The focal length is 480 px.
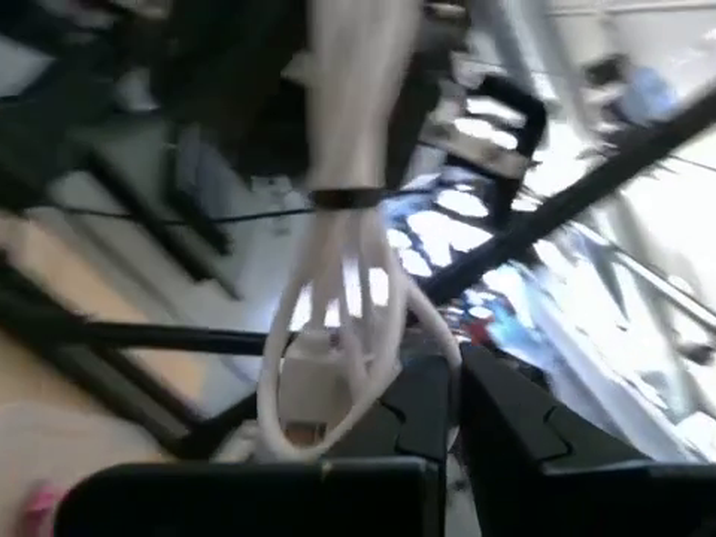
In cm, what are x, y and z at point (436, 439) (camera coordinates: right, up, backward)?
(1.0, -2.3, -6.3)

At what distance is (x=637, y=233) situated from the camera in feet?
13.533

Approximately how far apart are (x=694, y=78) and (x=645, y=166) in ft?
10.069

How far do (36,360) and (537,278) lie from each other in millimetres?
4902

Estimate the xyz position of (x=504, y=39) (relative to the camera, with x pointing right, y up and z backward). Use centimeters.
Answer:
(122.5, 190.4, -391.6)

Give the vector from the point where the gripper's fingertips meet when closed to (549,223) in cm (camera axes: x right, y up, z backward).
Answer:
(19.2, 7.1, -40.9)

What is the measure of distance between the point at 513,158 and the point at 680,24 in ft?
11.386

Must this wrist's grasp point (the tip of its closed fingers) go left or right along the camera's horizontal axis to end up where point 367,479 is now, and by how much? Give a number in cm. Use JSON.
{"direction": "left", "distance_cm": 2.0}

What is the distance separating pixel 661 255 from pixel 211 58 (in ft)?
15.484

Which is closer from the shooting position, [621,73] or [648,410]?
[621,73]

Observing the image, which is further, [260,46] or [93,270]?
[93,270]

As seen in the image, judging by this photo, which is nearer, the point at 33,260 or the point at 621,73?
the point at 33,260

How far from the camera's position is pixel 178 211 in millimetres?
816

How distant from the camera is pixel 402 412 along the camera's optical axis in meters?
0.071

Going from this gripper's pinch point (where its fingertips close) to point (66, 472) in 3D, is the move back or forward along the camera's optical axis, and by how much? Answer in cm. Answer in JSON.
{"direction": "forward", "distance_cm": 34.8}

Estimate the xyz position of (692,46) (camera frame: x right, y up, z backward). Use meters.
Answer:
(2.013, 1.336, -2.712)

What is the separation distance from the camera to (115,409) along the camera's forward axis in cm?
55.1

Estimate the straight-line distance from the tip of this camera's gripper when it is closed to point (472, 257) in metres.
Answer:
0.437

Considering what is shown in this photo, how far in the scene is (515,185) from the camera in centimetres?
19.6

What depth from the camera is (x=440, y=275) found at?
1.758 feet

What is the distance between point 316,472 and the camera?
36 millimetres

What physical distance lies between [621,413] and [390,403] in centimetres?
516.4

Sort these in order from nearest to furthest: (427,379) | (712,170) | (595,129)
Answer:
(427,379)
(712,170)
(595,129)

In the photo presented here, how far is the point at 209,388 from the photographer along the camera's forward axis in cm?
71.5

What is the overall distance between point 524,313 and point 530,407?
199.23 inches

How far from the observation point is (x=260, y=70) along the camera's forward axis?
0.146 meters

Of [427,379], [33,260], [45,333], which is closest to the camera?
[427,379]
